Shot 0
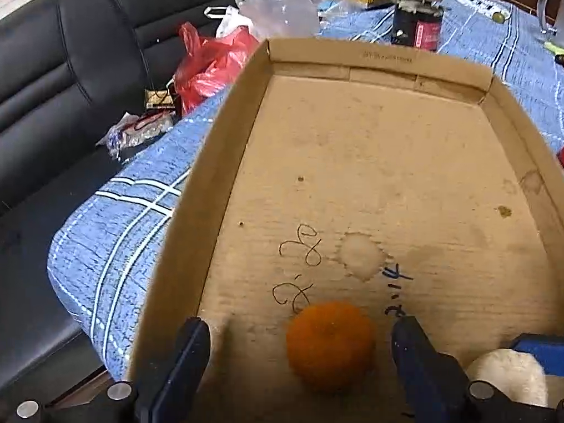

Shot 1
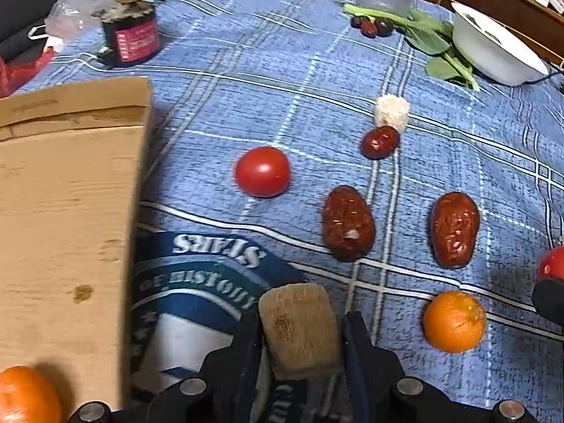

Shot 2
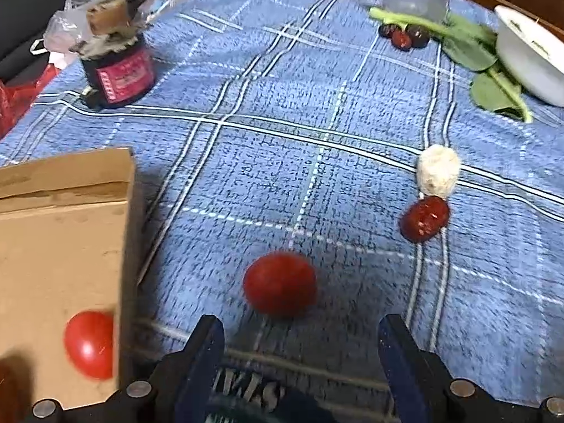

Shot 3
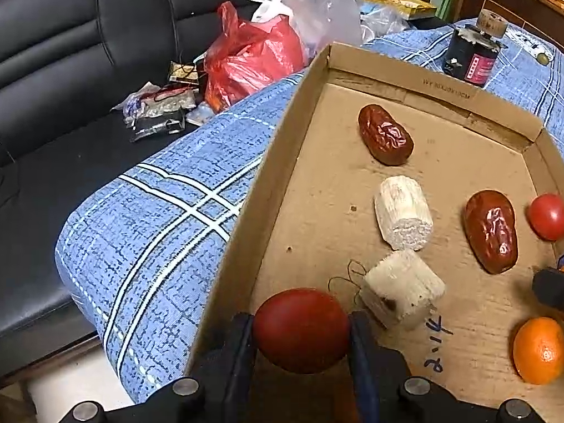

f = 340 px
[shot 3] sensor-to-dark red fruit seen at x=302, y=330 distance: 10.2 centimetres
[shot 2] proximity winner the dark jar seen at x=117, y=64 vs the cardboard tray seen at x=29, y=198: The cardboard tray
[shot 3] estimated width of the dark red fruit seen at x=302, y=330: 3.1 centimetres
